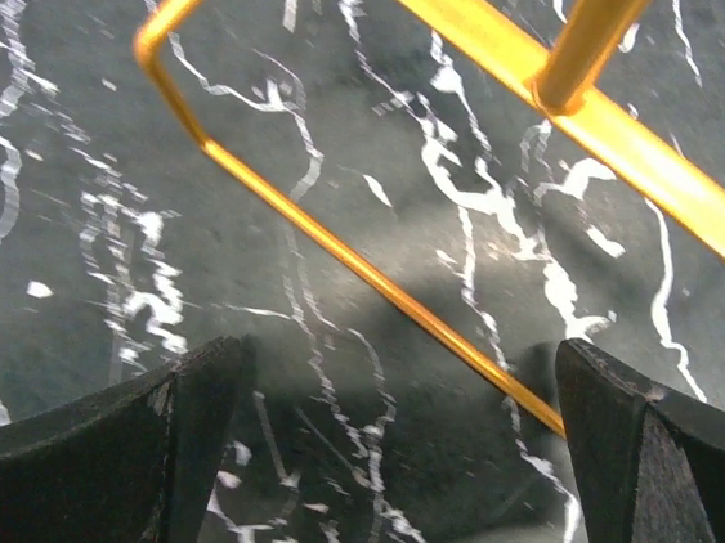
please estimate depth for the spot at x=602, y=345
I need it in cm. roughly 16 cm
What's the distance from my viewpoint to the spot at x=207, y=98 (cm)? roughly 17 cm
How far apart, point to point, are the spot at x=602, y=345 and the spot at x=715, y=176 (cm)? roughly 6 cm
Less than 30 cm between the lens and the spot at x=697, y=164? yes
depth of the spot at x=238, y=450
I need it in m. roughly 0.16 m
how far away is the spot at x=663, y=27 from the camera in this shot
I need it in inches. roughly 6 in
